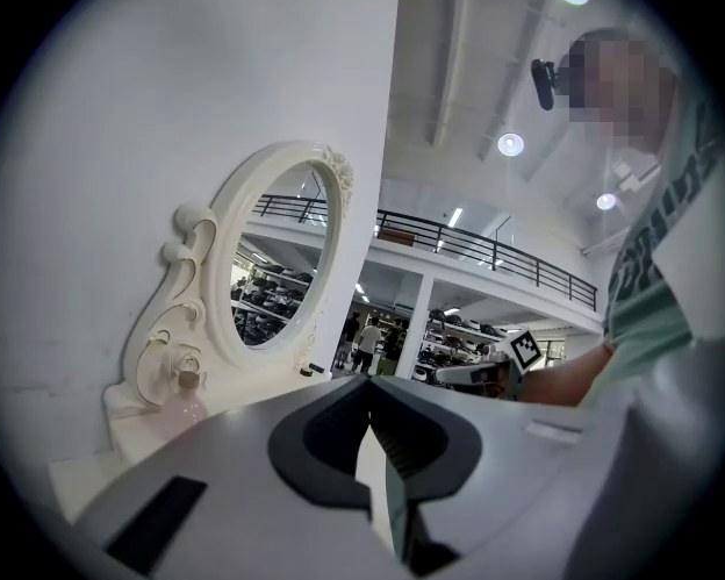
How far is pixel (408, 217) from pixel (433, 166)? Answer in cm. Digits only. 171.3
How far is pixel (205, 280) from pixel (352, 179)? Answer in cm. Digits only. 58.6
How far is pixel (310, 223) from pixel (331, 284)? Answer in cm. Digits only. 30.4
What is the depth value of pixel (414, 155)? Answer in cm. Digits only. 370.0
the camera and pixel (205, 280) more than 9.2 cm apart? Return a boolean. true
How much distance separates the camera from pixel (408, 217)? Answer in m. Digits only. 3.567
